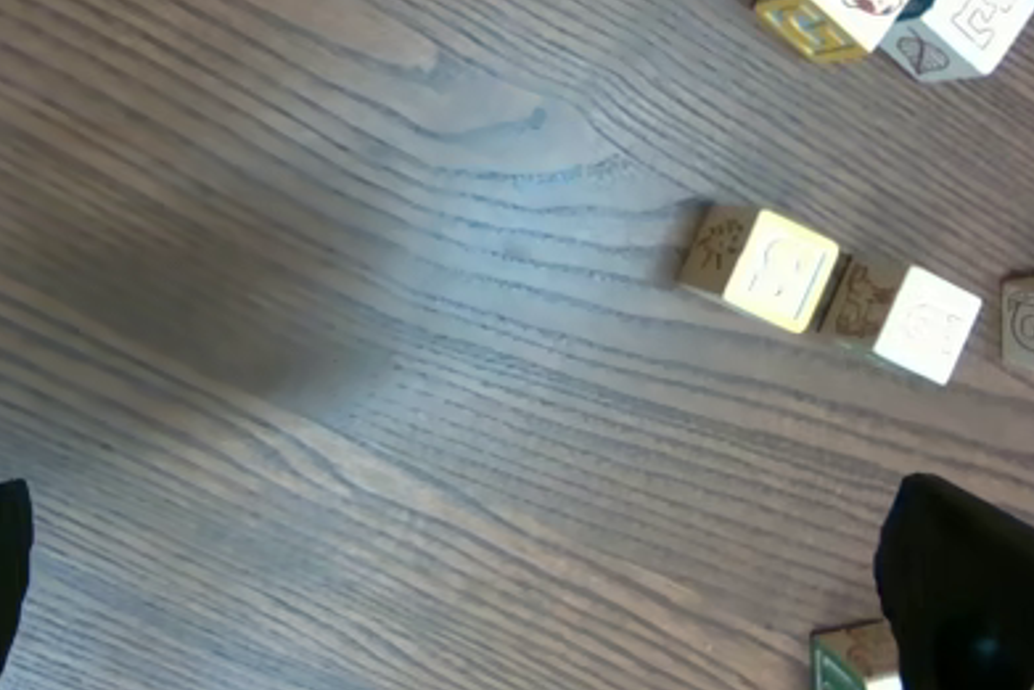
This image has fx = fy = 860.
The yellow cube at (762,260) — how wide is it in reality?
Answer: About 4.2cm
